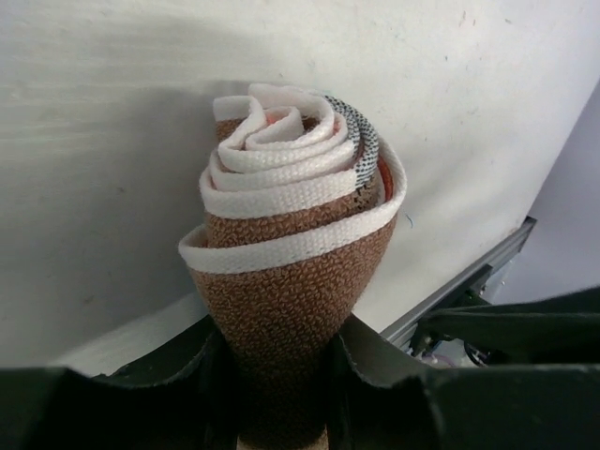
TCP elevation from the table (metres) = 0.03
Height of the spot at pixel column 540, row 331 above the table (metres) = 0.11
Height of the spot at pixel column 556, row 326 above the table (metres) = 0.11
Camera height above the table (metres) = 0.11
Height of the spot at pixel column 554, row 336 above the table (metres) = 0.11
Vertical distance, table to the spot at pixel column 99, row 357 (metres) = 0.00
